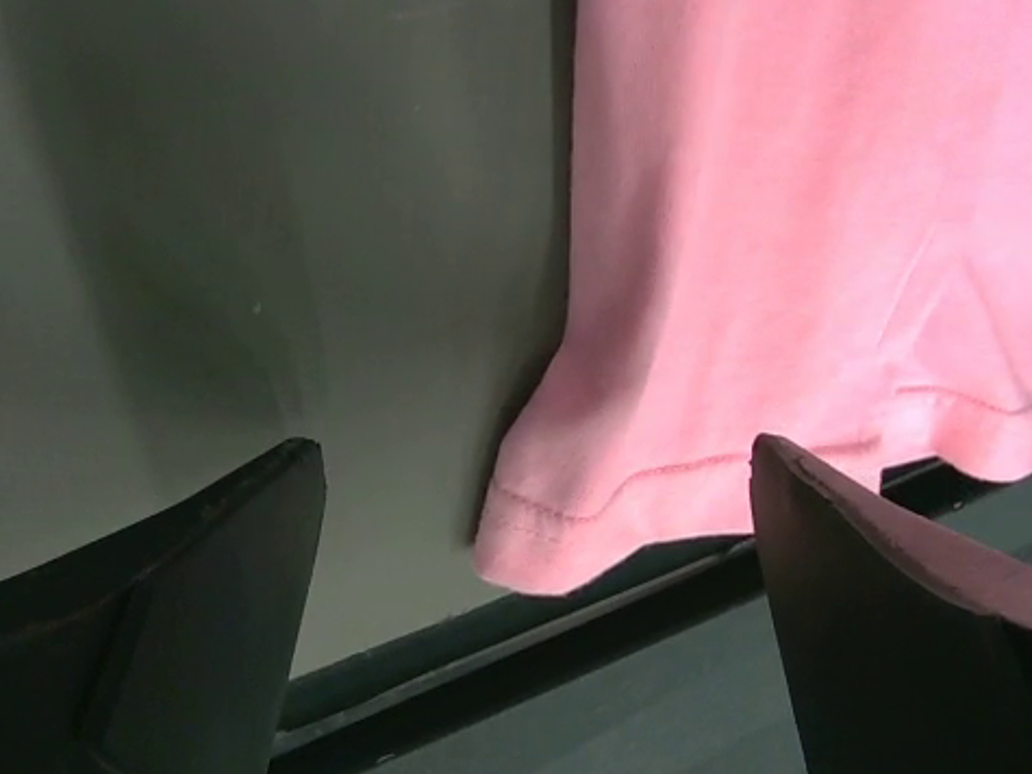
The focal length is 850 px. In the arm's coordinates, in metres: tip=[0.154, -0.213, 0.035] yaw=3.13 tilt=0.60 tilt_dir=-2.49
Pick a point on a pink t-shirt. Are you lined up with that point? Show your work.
Pink t-shirt: pixel (896, 59)
Going straight down, the gripper lands at: (478, 388)
Error right in the picture ≈ 0.094 m
Error up in the picture ≈ 0.054 m
Picture right, in the arm's axes = (cos(yaw), sin(yaw)) = (cos(3.13), sin(3.13)) = (-1.000, 0.012)
Picture up, in the arm's axes = (-sin(yaw), cos(yaw)) = (-0.012, -1.000)
Move = error right · picture right + error up · picture up = 0.094 · (-1.000, 0.012) + 0.054 · (-0.012, -1.000) = (-0.095, -0.053) m
Target = tip + move = (0.154, -0.213) + (-0.095, -0.053) = (0.059, -0.266) m
Length of the move = √((-0.095)² + (-0.053)²) = 0.109 m
Lined up (within 0.02 m)? 0.109 ≥ 0.02, so no
